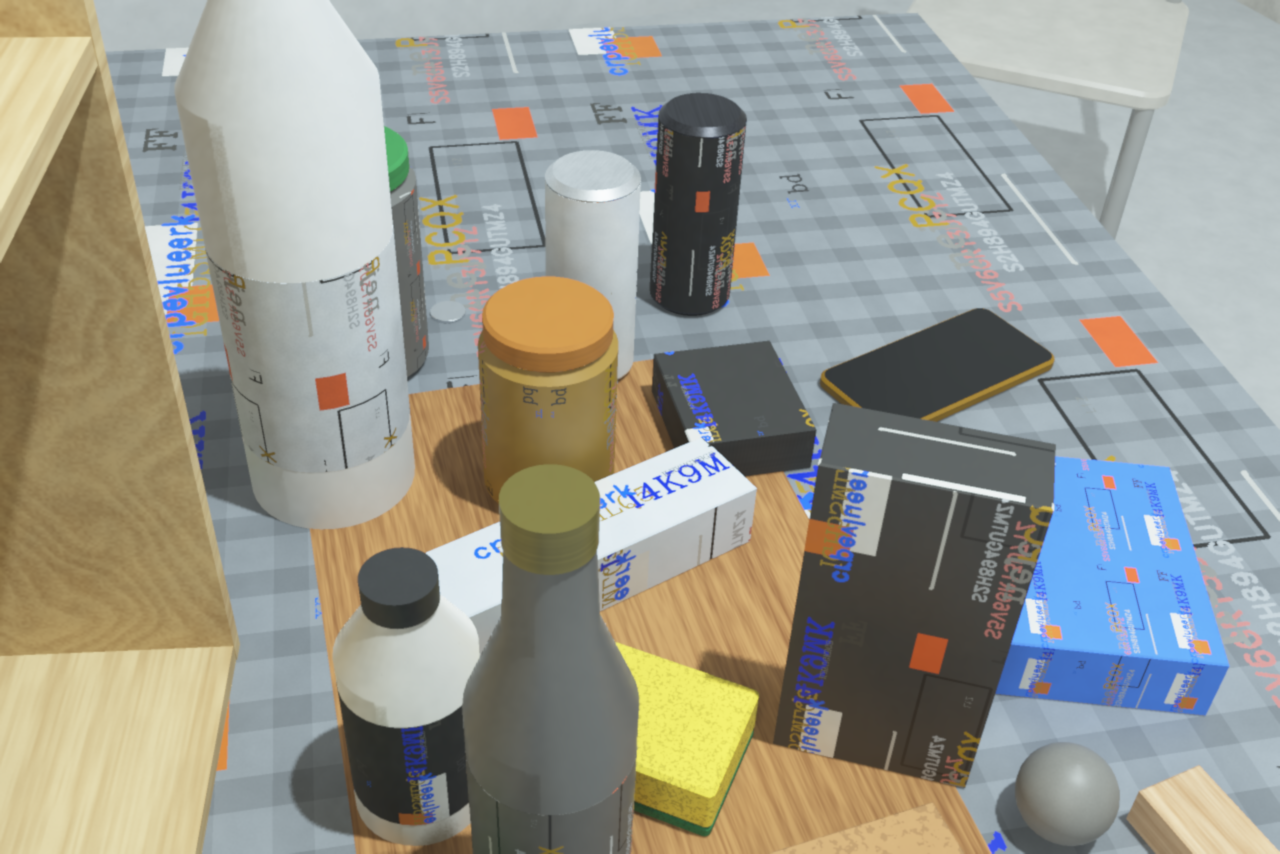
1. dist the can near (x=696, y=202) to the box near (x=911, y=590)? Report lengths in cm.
A string stretched from the can near (x=696, y=202) to the box near (x=911, y=590) would measure 35.3 cm.
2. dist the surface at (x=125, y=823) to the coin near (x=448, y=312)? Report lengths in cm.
A string stretched from the surface at (x=125, y=823) to the coin near (x=448, y=312) would measure 39.6 cm.
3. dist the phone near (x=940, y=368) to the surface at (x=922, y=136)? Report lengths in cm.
A string stretched from the phone near (x=940, y=368) to the surface at (x=922, y=136) would measure 32.0 cm.
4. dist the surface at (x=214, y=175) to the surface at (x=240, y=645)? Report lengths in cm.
A string stretched from the surface at (x=214, y=175) to the surface at (x=240, y=645) would measure 22.3 cm.
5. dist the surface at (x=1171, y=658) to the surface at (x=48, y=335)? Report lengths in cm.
A string stretched from the surface at (x=1171, y=658) to the surface at (x=48, y=335) would measure 49.9 cm.
